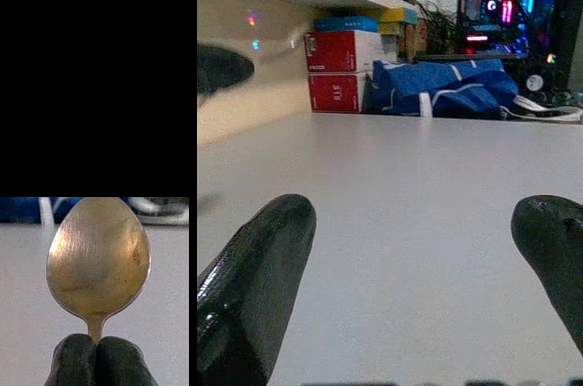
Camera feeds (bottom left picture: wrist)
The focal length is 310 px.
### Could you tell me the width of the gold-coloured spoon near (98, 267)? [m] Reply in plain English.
Edge to edge, the gold-coloured spoon near (98, 267) spans 0.05 m.

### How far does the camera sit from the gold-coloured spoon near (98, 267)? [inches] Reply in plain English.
The estimated depth of the gold-coloured spoon near (98, 267) from the camera is 5 in.

